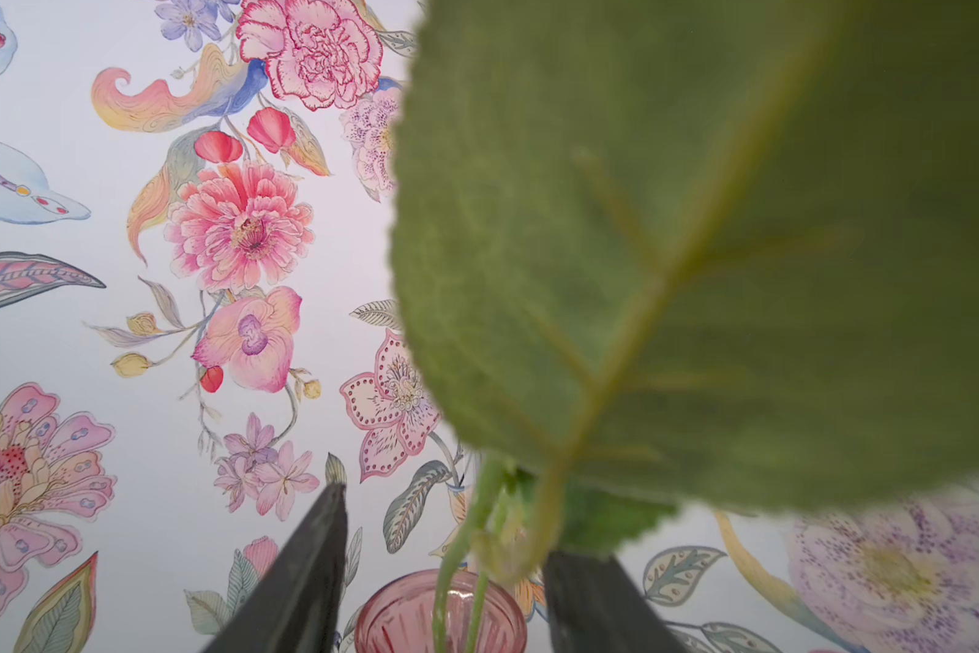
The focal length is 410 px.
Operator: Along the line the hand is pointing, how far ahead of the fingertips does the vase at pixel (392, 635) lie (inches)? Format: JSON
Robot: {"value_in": 2.6}
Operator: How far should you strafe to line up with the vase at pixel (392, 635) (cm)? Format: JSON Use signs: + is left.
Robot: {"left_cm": 2.8}
